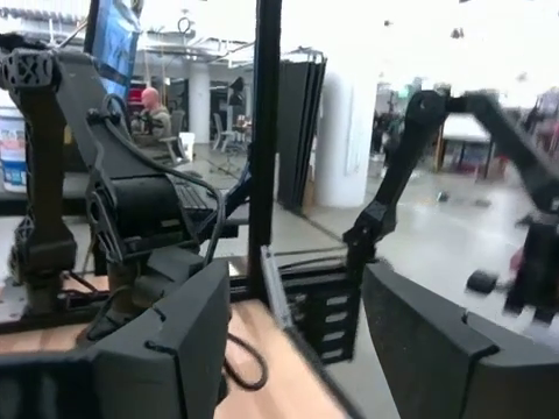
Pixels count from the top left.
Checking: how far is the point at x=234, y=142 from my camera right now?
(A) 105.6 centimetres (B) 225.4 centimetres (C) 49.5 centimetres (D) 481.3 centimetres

D

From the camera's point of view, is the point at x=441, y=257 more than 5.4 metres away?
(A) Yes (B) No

B

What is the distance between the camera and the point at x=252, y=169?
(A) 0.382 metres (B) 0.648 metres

B

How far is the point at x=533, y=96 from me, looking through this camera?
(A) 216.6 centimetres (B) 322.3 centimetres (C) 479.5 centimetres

C

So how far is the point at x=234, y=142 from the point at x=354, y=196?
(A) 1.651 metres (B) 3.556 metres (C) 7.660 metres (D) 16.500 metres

A

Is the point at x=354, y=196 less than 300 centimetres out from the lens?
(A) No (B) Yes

A

